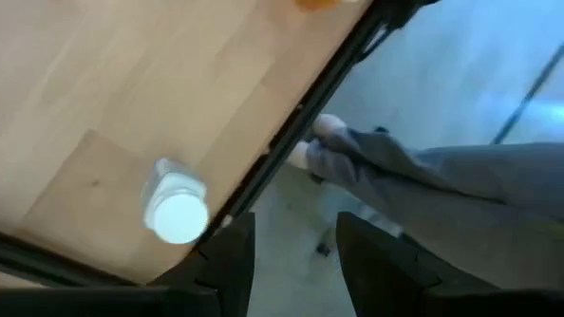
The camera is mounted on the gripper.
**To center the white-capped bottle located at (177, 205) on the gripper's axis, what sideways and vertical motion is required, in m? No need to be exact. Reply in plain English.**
The sideways and vertical offset from the gripper's axis to the white-capped bottle located at (177, 205) is 0.07 metres to the left and 0.04 metres down.

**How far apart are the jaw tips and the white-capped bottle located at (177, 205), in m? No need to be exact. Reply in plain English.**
From the end effector fingertips to the white-capped bottle located at (177, 205) it is 0.13 metres.

